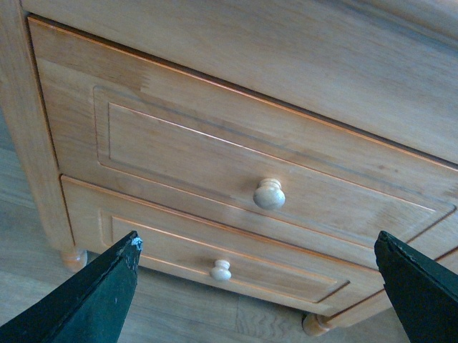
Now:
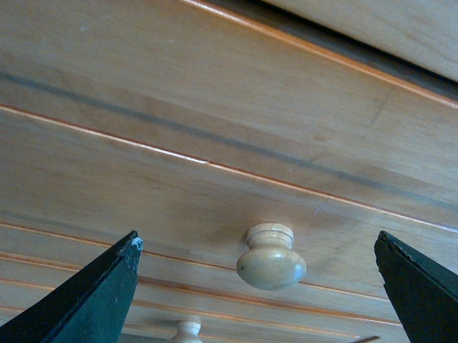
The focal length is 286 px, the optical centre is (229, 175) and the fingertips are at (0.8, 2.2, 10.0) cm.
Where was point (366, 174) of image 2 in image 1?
[307, 152]
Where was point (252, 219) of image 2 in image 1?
[261, 175]
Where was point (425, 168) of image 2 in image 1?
[330, 150]
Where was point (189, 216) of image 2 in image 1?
[232, 173]
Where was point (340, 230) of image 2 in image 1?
[303, 183]
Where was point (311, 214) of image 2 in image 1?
[288, 173]
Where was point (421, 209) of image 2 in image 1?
[337, 171]
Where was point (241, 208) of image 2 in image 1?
[256, 169]
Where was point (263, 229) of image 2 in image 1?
[266, 180]
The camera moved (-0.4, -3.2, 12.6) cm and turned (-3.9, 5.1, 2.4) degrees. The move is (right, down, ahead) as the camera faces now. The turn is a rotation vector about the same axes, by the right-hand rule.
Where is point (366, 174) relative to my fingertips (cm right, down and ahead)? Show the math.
In image 1: (307, 152)
Lens distortion: small
Corrected for the turn = (307, 152) rotated by (3.9, -5.1, -2.4) degrees = (279, 130)
Parallax in x = 279 - 366 = -87 px
Pixels from centre = 279 - 229 = 50 px
Depth = (focal length * move right - pixels from centre * move ahead) / parallax = (286 * (-0.4) - 50 * 12.6) / (-87) = (-114.4 - 630) / (-87) = -744.4 / (-87) = 8.6 cm
Right of the camera = (x - centre x) * depth / focal length = (366 - 229) * 8.6 / 286 = 4.1 cm
Down from the camera = (y - centre y) * depth / focal length = (174 - 175) * 8.6 / 286 = 0.0 cm
Offset = (right, down, depth) - fingertips = (4.1, 0.0, 8.6) - (0.8, 2.2, 10.0) = (3.3, -2.2, -1.4) cm
Would closing now pinch that exact spot? no
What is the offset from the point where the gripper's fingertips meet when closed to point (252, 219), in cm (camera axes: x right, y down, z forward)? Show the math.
In image 1: (261, 175)
Lens distortion: small
Corrected for the turn = (261, 175) rotated by (3.9, -5.1, -2.4) degrees = (235, 155)
Parallax in y = 155 - 219 = -64 px
Pixels from centre = 155 - 175 = -20 px
Depth = (focal length * move down - pixels from centre * move ahead) / parallax = (286 * (-3.2) - (-20) * 12.6) / (-64) = (-915.2 - (-252)) / (-64) = -663.2 / (-64) = 10.4 cm
Right of the camera = (x - centre x) * depth / focal length = (252 - 229) * 10.4 / 286 = 0.8 cm
Down from the camera = (y - centre y) * depth / focal length = (219 - 175) * 10.4 / 286 = 1.6 cm
Offset = (right, down, depth) - fingertips = (0.8, 1.6, 10.4) - (0.8, 2.2, 10.0) = (0.0, -0.6, 0.4) cm
Would closing now pinch that exact spot? maybe
